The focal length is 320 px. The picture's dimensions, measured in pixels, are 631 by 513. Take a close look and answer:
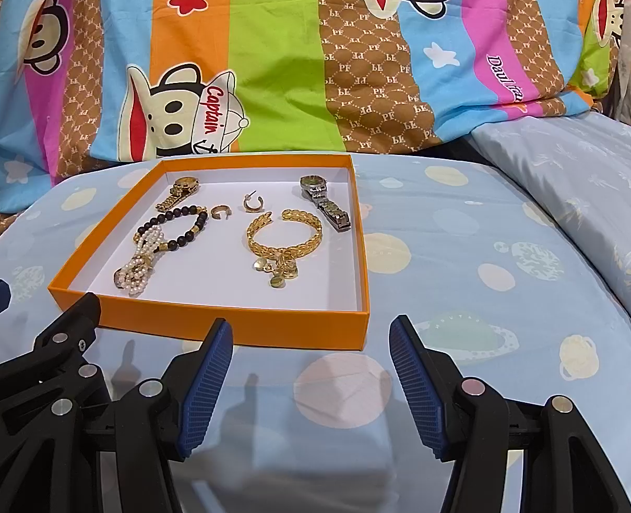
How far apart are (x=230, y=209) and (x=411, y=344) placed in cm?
22.9

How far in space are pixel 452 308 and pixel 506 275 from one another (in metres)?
0.06

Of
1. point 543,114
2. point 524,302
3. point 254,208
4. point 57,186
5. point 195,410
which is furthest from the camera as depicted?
point 543,114

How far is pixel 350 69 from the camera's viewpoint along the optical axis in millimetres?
425

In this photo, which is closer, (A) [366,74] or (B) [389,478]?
(B) [389,478]

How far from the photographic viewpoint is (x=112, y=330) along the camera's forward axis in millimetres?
177

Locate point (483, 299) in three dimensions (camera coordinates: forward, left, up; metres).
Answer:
(0.195, -0.112, -0.030)

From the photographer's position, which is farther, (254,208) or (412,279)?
(254,208)

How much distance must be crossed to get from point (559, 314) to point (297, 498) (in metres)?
0.20

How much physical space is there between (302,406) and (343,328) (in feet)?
0.14

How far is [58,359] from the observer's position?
80 mm

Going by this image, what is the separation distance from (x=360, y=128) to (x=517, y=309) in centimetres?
34.3

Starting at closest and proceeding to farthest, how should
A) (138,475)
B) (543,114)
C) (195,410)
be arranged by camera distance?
1. (138,475)
2. (195,410)
3. (543,114)

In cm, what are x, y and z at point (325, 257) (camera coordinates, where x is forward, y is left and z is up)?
(23.2, -0.7, -0.1)

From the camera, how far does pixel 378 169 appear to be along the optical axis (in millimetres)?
349

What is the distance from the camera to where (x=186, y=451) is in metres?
0.06

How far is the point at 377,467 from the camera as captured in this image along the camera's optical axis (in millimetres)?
120

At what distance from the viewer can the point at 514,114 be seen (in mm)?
413

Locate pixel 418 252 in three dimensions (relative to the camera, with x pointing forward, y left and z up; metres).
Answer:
(0.235, -0.077, 0.002)

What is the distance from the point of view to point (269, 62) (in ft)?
1.37

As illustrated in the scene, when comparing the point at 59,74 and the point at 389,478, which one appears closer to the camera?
the point at 389,478

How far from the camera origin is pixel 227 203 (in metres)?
0.29

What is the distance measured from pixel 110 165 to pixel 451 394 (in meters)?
0.55
